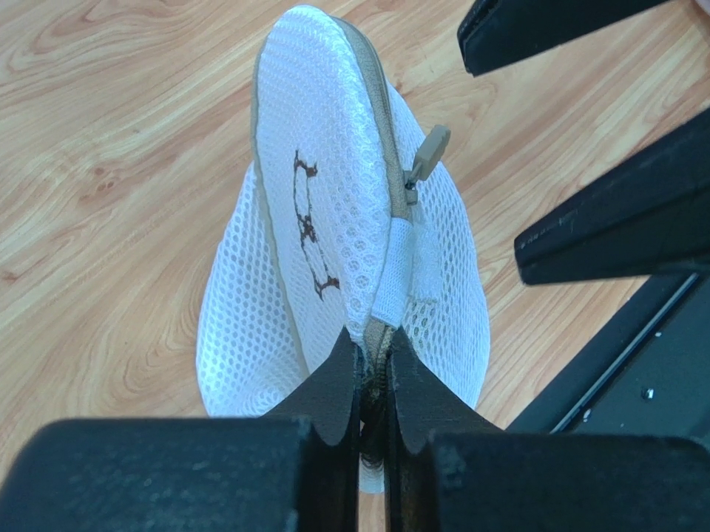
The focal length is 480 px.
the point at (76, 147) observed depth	30.3 cm
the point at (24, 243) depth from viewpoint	28.8 cm
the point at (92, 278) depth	28.5 cm
